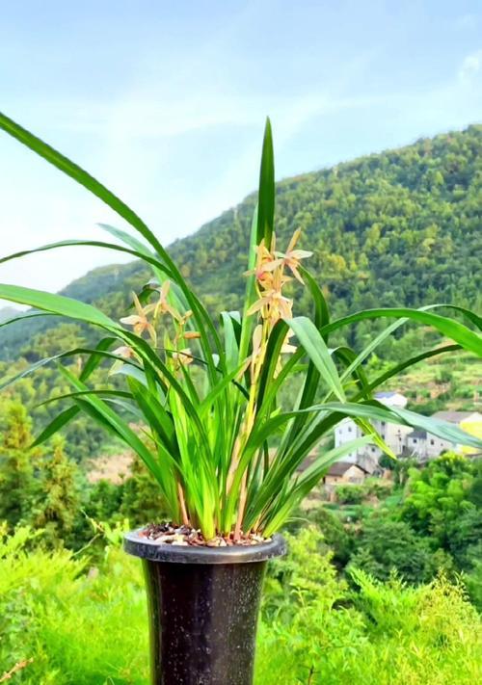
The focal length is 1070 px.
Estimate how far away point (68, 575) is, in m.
1.518
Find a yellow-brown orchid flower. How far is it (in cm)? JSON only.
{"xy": [294, 256], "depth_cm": 104.3}
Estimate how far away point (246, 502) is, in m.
1.089
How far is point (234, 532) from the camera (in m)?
1.081
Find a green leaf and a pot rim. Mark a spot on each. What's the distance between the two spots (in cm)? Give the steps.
Green leaf: pixel (266, 190), depth ≈ 105.6 cm
Pot rim: pixel (202, 553), depth ≈ 103.0 cm
Offset across the image ≈ 35.8 cm
Depth offset = 105.6 - 103.0 = 2.6 cm
Total distance = sqrt(offset across the image^2 + depth offset^2) = sqrt(35.8^2 + 2.6^2) = 35.9 cm
